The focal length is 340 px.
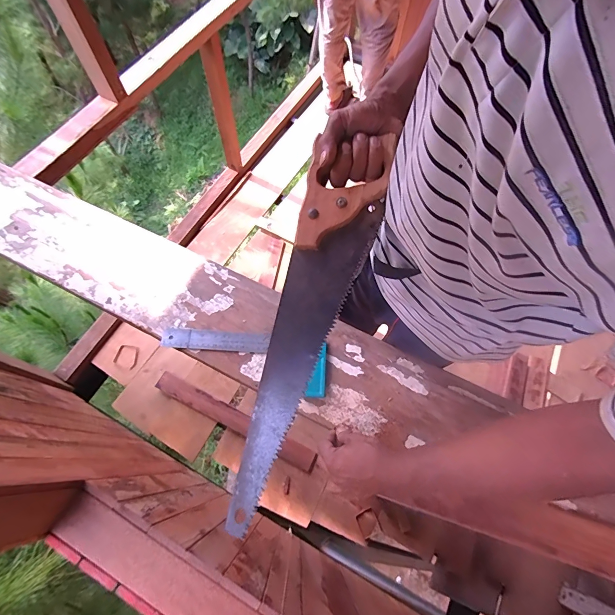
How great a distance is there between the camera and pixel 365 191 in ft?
1.317

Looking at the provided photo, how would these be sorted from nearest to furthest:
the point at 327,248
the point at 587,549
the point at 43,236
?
1. the point at 327,248
2. the point at 587,549
3. the point at 43,236

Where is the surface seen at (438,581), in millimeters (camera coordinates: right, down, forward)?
(384, 806, 1011)

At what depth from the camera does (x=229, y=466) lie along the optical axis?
3.720 ft

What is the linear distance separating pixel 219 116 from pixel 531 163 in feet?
4.779

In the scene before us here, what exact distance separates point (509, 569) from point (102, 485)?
3.907ft

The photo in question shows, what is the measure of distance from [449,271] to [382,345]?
1.034ft

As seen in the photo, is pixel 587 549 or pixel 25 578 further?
pixel 25 578

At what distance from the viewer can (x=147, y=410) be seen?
1210 millimetres

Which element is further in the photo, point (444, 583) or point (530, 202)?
point (444, 583)

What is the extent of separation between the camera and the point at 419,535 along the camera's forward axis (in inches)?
41.73

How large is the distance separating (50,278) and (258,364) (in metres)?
0.457

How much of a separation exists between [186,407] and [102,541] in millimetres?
726

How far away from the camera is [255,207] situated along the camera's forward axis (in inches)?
62.02

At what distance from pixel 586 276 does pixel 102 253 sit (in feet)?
2.553

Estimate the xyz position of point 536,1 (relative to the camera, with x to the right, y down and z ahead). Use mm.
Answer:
(108, -144, 162)

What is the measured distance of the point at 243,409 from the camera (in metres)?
1.223

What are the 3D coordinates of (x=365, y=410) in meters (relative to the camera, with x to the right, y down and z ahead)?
(0.100, 0.177, 0.591)

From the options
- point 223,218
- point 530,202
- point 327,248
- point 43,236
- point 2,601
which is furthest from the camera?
point 223,218

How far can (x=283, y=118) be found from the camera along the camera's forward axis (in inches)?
70.96

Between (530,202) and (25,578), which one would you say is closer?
(530,202)

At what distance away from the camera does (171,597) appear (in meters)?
0.497

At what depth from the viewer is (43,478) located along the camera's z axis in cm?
47.5
